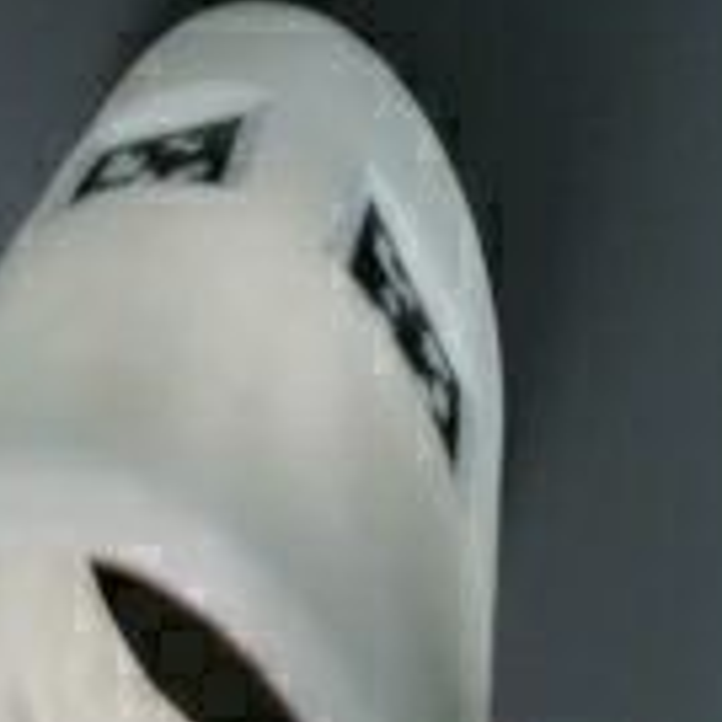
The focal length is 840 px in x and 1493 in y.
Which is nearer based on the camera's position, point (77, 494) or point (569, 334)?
point (77, 494)

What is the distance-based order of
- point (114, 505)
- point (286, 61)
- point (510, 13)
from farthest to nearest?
point (510, 13) → point (286, 61) → point (114, 505)

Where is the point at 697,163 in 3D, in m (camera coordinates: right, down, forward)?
(0.062, -0.020, 0.154)

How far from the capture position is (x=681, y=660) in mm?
168

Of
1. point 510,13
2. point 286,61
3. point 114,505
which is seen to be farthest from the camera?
point 510,13

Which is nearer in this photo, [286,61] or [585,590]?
[286,61]

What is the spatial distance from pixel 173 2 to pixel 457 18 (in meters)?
0.05

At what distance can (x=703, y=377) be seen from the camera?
16.0 cm

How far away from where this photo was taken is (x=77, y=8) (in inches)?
6.17

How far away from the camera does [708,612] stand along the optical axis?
6.54 inches

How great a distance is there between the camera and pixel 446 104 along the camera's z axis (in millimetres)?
155

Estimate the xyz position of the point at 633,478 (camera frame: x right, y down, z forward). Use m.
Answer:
(0.053, 0.013, 0.163)

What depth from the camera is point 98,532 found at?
0.213 ft

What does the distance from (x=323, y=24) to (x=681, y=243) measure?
0.08 meters

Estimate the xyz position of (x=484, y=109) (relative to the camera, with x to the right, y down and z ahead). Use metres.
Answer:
(0.023, -0.026, 0.155)

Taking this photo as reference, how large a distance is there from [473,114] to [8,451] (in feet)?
0.35

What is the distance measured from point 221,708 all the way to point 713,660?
0.324ft

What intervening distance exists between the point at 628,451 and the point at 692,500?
14 mm

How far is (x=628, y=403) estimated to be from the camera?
16.1cm

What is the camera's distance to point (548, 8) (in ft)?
0.50

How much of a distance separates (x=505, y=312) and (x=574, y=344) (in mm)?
14

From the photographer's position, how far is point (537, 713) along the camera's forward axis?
0.17m

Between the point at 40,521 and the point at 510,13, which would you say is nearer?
the point at 40,521
